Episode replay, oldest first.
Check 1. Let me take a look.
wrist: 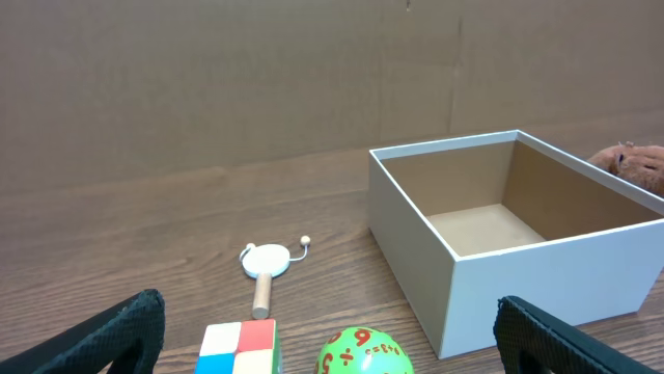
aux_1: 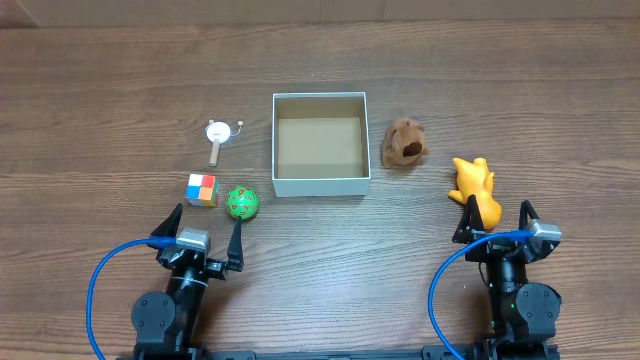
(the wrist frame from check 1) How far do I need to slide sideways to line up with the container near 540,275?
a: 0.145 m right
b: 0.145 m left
a
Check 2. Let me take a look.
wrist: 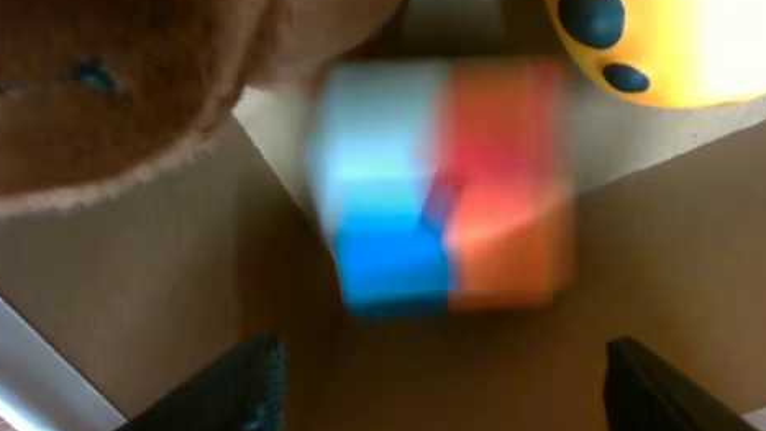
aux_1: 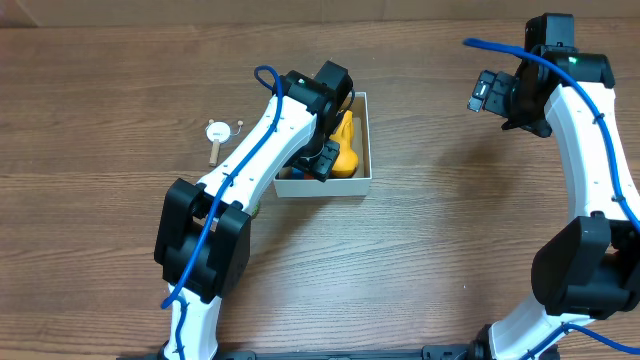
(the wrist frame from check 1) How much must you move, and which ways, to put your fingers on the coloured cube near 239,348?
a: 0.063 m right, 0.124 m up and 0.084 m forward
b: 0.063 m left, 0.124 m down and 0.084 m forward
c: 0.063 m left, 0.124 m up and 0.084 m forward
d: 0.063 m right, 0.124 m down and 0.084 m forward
b
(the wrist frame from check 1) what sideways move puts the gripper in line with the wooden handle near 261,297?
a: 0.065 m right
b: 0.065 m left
b
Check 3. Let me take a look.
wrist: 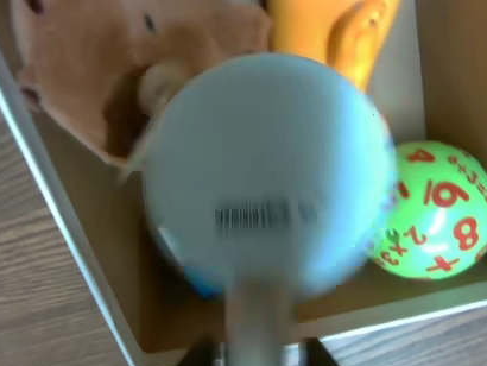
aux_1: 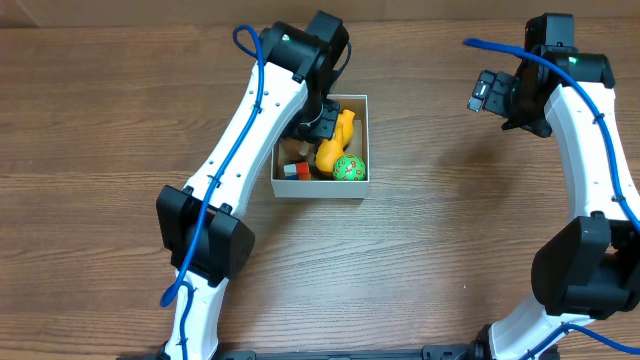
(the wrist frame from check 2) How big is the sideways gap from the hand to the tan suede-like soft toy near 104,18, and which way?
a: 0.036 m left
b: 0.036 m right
a
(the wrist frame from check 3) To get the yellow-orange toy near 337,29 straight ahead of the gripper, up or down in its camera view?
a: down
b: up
b
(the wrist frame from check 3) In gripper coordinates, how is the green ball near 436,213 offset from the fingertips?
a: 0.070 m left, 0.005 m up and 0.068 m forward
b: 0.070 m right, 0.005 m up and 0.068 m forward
b
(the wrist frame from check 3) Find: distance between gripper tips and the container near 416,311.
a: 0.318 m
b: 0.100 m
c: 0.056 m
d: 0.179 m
b
